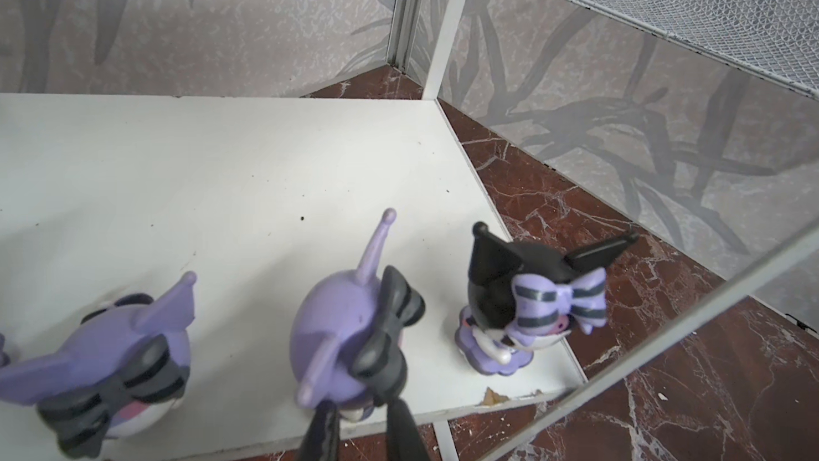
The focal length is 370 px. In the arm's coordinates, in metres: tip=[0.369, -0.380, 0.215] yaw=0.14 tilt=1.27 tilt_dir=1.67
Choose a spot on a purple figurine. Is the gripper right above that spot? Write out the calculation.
Purple figurine: pixel (355, 312)
Spot straight below the gripper: (360, 423)
Error right in the picture ≈ -0.002 m
Error up in the picture ≈ 0.020 m
Picture right, in the arm's axes = (cos(yaw), sin(yaw)) = (cos(0.14), sin(0.14)) = (0.990, 0.140)
Picture up, in the arm's axes = (-sin(yaw), cos(yaw)) = (-0.140, 0.990)
Move = error right × picture right + error up × picture up = -0.002 × (0.990, 0.140) + 0.020 × (-0.140, 0.990) = (-0.005, 0.020) m
New position = tip + move = (0.369, -0.380) + (-0.005, 0.020) = (0.364, -0.360) m
Distance to move = √((-0.005)² + 0.020²) = 0.021 m
Lined up (within 0.02 m)? 0.021 ≥ 0.02, so no
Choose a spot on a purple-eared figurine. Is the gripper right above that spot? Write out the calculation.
Purple-eared figurine: pixel (108, 383)
Spot straight below the gripper: (360, 423)
Error right in the picture ≈ -0.064 m
Error up in the picture ≈ 0.007 m
Picture right, in the arm's axes = (cos(yaw), sin(yaw)) = (cos(0.14), sin(0.14)) = (0.990, 0.140)
Picture up, in the arm's axes = (-sin(yaw), cos(yaw)) = (-0.140, 0.990)
Move = error right × picture right + error up × picture up = -0.064 × (0.990, 0.140) + 0.007 × (-0.140, 0.990) = (-0.064, -0.002) m
New position = tip + move = (0.369, -0.380) + (-0.064, -0.002) = (0.305, -0.382) m
Distance to move = √((-0.064)² + (-0.002)²) = 0.064 m
Lined up (within 0.02 m)? 0.064 ≥ 0.02, so no
